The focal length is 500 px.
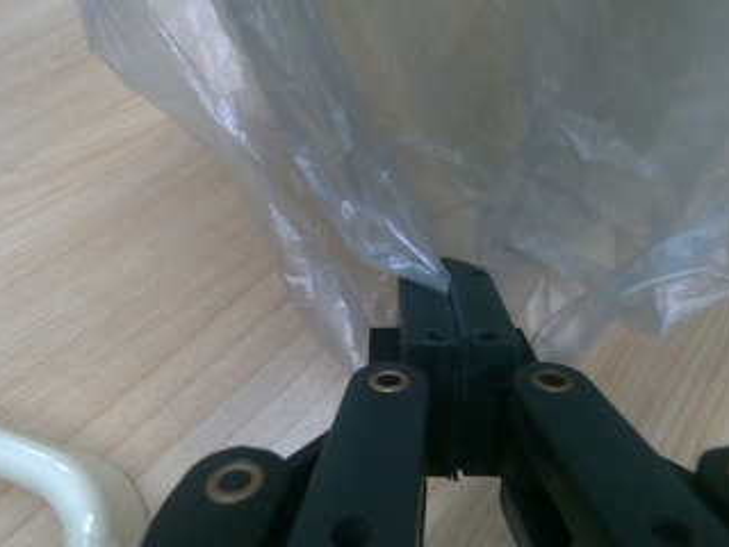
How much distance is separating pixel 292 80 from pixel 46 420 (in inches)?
4.35

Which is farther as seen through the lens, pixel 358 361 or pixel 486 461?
pixel 358 361

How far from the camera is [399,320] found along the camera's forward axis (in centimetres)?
9.2

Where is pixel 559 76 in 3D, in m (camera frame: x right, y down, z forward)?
(0.068, -0.068, 0.168)

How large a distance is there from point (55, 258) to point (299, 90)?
0.10 metres

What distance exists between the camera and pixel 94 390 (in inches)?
5.43

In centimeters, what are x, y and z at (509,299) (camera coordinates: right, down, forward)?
(3.6, 0.7, 12.2)

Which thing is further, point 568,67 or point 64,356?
point 568,67

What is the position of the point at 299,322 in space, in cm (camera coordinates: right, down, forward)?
(-1.8, 1.3, 13.7)

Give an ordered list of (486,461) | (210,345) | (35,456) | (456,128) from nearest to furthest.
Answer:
1. (486,461)
2. (35,456)
3. (210,345)
4. (456,128)

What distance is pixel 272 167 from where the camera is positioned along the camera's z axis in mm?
132

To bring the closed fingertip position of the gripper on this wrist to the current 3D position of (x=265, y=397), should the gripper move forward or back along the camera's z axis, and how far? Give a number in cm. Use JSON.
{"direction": "forward", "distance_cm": 2.0}

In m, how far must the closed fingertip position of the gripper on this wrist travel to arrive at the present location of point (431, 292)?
0.02

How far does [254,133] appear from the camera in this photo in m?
0.13

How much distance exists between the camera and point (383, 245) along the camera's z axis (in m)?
0.12

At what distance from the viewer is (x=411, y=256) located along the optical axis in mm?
111

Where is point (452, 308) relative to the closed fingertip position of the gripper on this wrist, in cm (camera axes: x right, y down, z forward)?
(0.1, -0.1, -2.2)

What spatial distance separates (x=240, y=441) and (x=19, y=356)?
0.07 m

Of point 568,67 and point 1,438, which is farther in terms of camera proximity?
point 568,67

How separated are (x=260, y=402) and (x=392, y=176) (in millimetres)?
69

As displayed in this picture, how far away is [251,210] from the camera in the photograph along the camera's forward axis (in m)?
0.16

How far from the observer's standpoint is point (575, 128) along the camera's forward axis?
6.46 inches

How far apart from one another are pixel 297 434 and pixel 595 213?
10.8cm

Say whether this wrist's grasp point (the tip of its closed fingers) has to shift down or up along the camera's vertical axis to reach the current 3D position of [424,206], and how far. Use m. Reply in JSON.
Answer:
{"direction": "up", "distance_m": 0.026}

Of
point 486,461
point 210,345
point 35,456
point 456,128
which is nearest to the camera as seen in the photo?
point 486,461

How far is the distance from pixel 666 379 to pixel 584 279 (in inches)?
1.35

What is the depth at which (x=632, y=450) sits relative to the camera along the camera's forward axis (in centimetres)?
5.6
